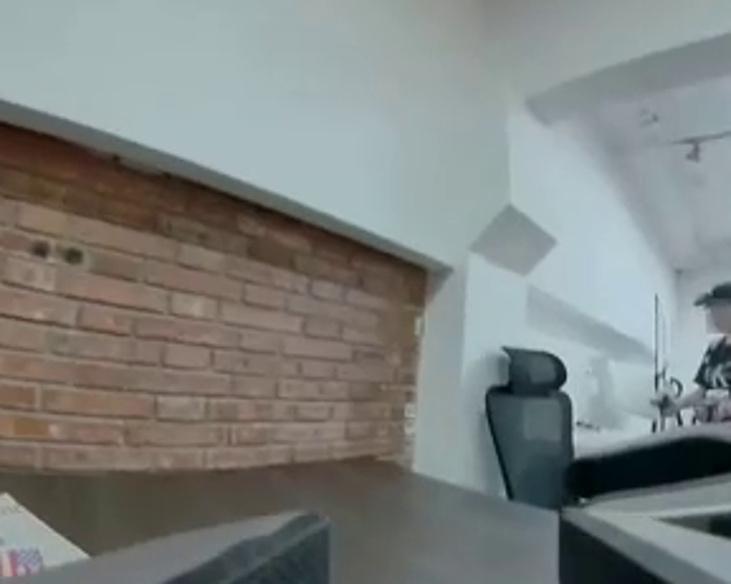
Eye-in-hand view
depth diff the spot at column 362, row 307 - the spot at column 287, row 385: 189 mm.
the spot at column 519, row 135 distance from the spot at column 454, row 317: 713 mm.
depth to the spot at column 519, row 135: 1263 mm.
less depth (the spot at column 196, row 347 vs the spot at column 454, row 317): The spot at column 196, row 347.
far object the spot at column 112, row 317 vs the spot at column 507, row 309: The spot at column 507, row 309.
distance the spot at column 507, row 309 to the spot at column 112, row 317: 1234 mm.
